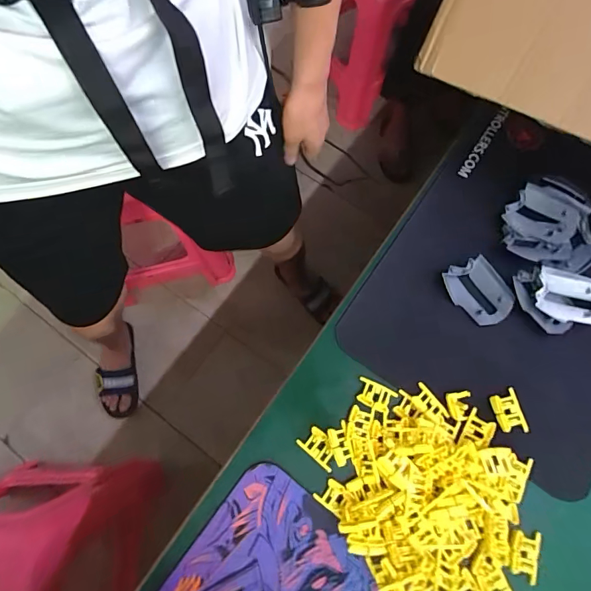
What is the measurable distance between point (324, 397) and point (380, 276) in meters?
0.17

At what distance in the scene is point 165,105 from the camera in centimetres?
34.4

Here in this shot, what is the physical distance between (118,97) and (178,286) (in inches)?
38.85

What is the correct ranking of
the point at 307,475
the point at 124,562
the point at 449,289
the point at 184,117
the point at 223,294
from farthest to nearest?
the point at 223,294, the point at 124,562, the point at 449,289, the point at 307,475, the point at 184,117

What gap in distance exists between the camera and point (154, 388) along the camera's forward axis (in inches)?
46.73

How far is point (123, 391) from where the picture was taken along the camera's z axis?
113.9 centimetres

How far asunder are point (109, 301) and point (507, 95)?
0.64 m

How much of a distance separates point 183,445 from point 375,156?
114.6cm

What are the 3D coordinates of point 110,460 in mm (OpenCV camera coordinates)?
(-490, 433, 1057)

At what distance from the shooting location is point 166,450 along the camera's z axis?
1.11m

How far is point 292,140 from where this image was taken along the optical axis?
0.52 metres

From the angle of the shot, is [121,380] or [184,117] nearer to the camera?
[184,117]

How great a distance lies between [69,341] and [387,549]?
1130 mm

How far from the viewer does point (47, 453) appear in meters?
1.09

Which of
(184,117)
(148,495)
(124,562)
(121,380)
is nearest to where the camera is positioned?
(184,117)

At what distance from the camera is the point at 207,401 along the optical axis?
1.06 meters

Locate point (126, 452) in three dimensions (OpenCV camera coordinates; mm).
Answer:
(-457, 421, 1079)

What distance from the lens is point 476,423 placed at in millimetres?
427

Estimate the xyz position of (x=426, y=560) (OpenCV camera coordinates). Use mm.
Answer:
(121, 246, 385)

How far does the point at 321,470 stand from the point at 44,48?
434mm

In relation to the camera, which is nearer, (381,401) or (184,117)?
(184,117)

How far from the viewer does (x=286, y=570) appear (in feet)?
1.28

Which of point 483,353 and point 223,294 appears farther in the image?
point 223,294
